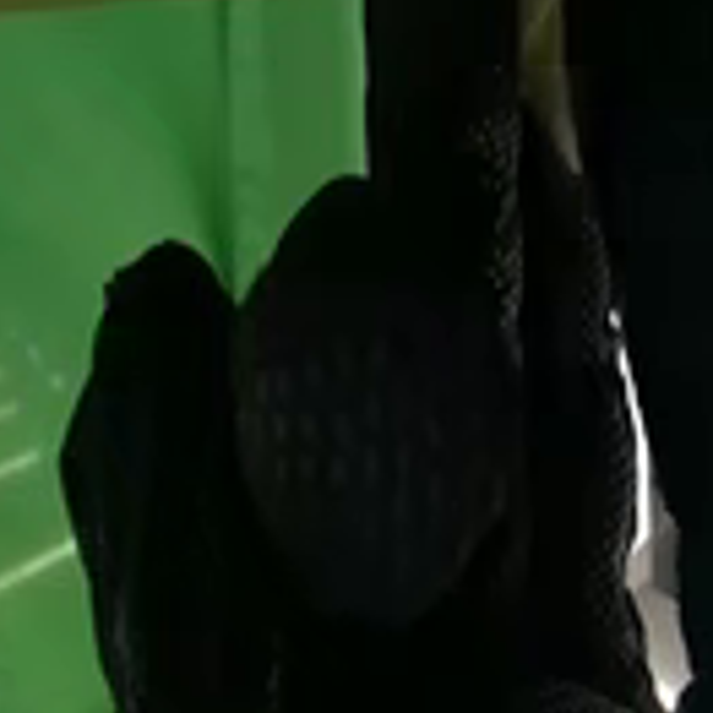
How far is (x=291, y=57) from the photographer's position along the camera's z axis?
131.5 centimetres

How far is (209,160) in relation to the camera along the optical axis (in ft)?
4.060

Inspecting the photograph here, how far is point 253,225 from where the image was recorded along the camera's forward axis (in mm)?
1311

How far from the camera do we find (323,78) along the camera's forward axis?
1.366 meters

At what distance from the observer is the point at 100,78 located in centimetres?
111.2

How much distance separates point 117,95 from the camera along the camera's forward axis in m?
1.130

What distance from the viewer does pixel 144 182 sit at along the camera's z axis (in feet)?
3.834

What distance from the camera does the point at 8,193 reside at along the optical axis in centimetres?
103.4

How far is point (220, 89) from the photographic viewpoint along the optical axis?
1239 mm
